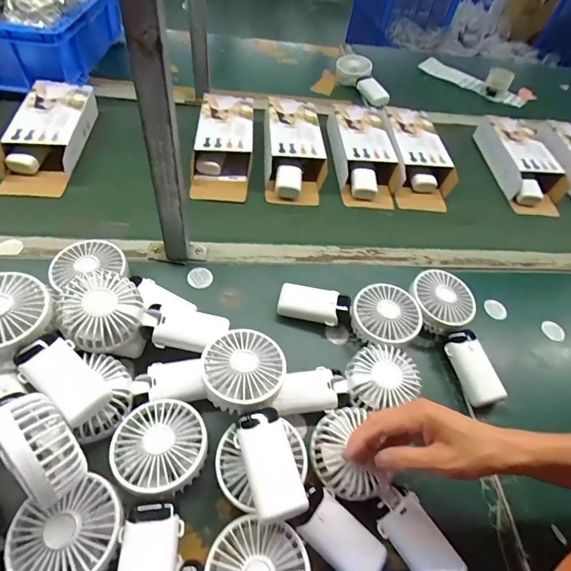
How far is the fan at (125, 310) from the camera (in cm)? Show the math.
Opposite edges: (59, 298), (227, 331)
True span ~ 20.0 cm
Apparent span = sqrt((227 - 59)**2 + (331 - 298)**2) = 171 px
Focal length ~ 370 px
Distance from the camera = focal length * true span / apparent span = 370 * 20.0 / 171 = 43.3 cm
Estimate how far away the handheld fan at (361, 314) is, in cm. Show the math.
Opposite edges: (278, 299), (422, 319)
True span ~ 20.1 cm
Apparent span = sqrt((422 - 278)**2 + (319 - 299)**2) = 145 px
Distance from the camera = focal length * true span / apparent span = 370 * 20.1 / 145 = 51.3 cm
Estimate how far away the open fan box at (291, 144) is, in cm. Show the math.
Opposite edges: (295, 99), (295, 205)
True span ~ 19.4 cm
Apparent span = 205 - 99 = 106 px
Distance from the camera = focal length * true span / apparent span = 370 * 19.4 / 106 = 67.7 cm
